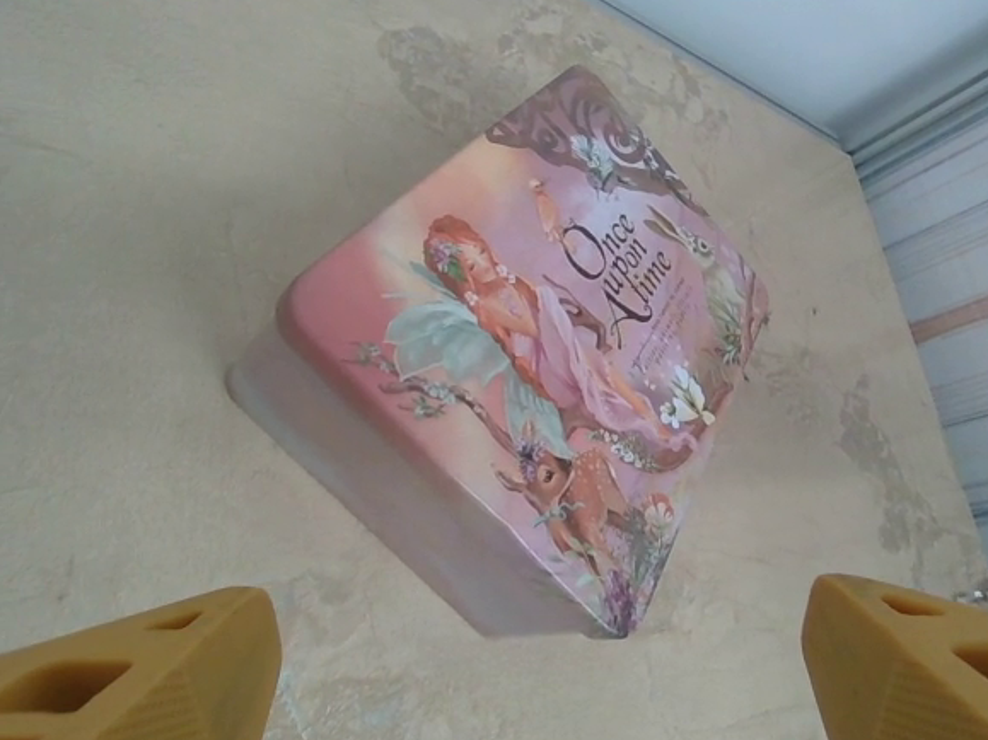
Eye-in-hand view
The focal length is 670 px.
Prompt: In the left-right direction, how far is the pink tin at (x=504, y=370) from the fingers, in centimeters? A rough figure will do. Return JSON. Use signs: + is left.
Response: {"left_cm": 1}

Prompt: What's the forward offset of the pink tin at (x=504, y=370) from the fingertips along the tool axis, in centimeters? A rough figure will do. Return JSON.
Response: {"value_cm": 16}

